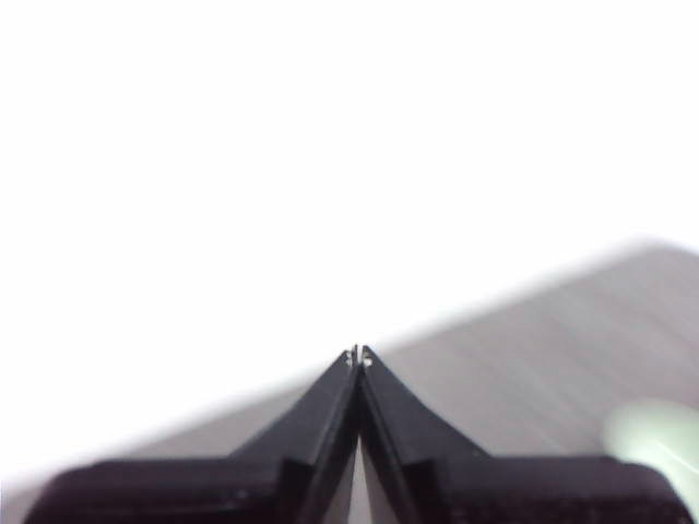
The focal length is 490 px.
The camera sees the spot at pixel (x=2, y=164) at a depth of 594mm.
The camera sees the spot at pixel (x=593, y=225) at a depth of 1085mm.
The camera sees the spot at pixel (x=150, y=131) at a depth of 646mm.
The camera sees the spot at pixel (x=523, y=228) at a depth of 1009mm.
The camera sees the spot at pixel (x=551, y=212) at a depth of 1020mm.
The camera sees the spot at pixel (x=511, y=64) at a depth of 830mm.
